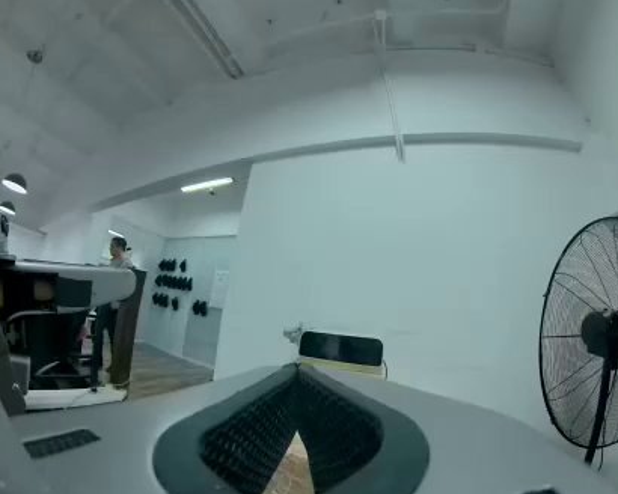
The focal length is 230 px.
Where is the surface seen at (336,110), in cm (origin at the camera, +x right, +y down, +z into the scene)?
(19.0, -91.5, 140.3)

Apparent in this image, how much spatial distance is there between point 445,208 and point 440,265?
29.5cm

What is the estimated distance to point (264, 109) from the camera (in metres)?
1.655

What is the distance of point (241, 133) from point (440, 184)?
144.7cm

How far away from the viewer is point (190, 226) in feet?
13.268

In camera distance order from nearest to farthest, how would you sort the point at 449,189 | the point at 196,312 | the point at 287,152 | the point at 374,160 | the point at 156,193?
the point at 449,189, the point at 374,160, the point at 287,152, the point at 156,193, the point at 196,312

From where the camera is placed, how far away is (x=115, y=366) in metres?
1.516

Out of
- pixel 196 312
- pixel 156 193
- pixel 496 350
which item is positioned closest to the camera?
pixel 496 350

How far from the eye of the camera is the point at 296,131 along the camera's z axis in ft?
4.780

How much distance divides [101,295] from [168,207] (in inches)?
199.37

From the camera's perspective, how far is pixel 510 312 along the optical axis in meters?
0.798

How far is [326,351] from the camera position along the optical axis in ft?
2.001

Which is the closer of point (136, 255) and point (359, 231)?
point (359, 231)

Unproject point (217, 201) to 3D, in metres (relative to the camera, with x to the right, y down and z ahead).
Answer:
(-1.609, -0.825, 3.829)

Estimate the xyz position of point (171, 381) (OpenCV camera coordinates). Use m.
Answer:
(-1.696, 1.655, 2.269)

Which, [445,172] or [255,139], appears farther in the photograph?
[255,139]

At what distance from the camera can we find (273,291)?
120.1cm

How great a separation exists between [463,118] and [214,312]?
3843mm

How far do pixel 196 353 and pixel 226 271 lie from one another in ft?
4.921

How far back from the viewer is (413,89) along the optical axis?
1.253m

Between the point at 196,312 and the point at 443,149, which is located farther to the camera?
the point at 196,312

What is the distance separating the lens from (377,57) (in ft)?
4.774

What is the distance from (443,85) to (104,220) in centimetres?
507.5
